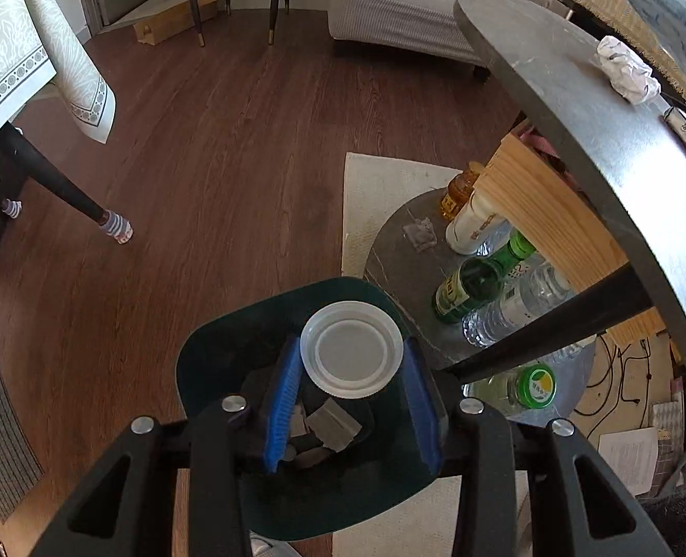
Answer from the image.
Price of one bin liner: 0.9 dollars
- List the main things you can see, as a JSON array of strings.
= ["gripper", "round white plastic item", "dark green bin", "bottles", "grey table", "crumpled white paper", "black cables", "patterned tablecloth", "wood-look floor"]
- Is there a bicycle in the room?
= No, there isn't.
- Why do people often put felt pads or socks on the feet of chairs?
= They help keep the floor from getting scratched and make the chairs quieter to move.
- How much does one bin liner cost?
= One bin liner costs 0.9 dollars.
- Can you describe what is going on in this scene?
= A gripper with blue-padded fingers holds a round white plastic item over a dark green bin that has some scraps inside. To the right is a grey table with a lower shelf crowded with bottles, and the room has a reddish-brown wood-look floor.
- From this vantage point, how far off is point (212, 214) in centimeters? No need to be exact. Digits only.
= 64
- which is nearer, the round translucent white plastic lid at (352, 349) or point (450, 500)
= round translucent white plastic lid at (352, 349)
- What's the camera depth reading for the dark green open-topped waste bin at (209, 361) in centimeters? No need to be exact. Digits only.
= 30
